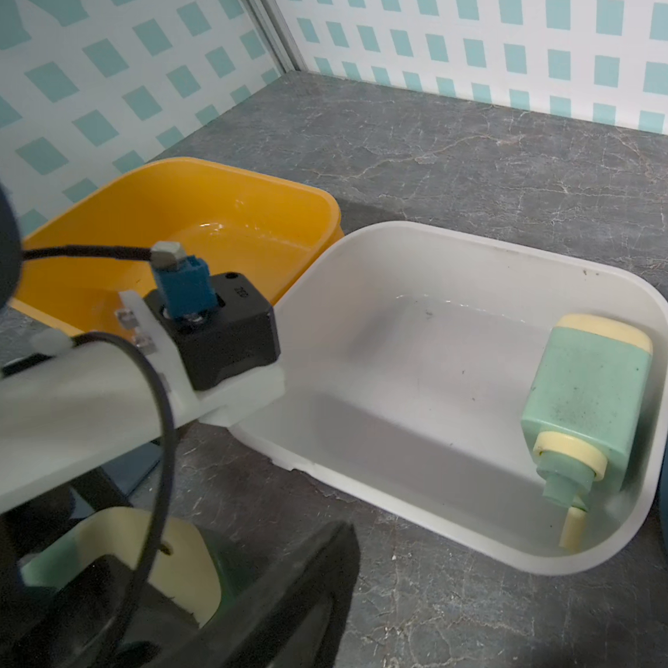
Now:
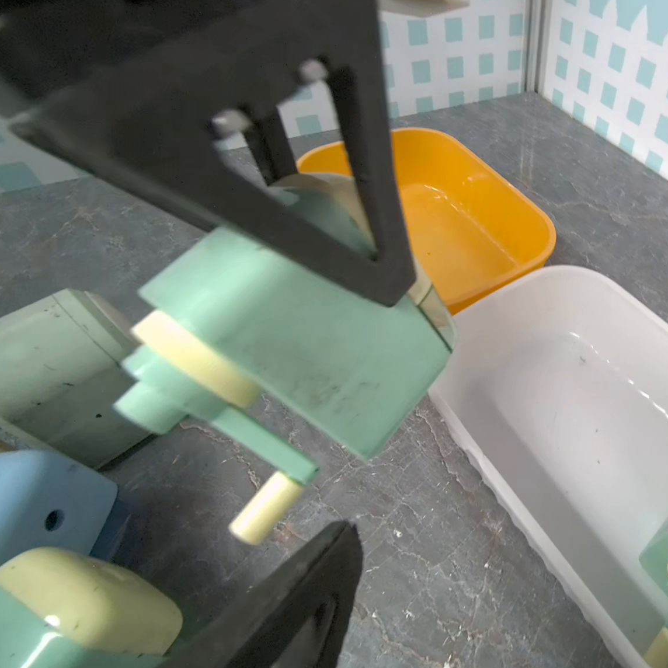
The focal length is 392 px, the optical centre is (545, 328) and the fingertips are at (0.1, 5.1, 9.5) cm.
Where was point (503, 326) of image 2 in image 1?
[327, 322]
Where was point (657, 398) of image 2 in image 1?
[504, 310]
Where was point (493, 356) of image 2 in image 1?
[332, 358]
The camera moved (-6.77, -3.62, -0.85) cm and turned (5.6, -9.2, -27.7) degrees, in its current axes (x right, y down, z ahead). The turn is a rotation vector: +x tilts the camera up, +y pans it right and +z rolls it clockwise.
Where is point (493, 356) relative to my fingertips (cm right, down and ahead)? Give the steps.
Match in image 1: (332, 358)
Lens distortion: small
Corrected for the turn = (332, 358) rotated by (-5.6, 9.2, 27.7) degrees = (406, 310)
Parallax in x = 406 - 493 = -87 px
Pixels from centre = 406 - 545 = -139 px
Depth = (focal length * move right - pixels from centre * move ahead) / parallax = (392 * (-6.77) - (-139) * (-0.85)) / (-87) = (-2653.84 - 118.15) / (-87) = -2771.99 / (-87) = 31.9 cm
Right of the camera ≈ -4.3 cm
Down from the camera ≈ 2.1 cm
From the fingertips = (right, down, depth) - fingertips = (-4.3, 2.1, 31.9) - (0.1, 5.1, 9.5) = (-4.4, -3.0, 22.4) cm
Is that point where the fingertips would close? no
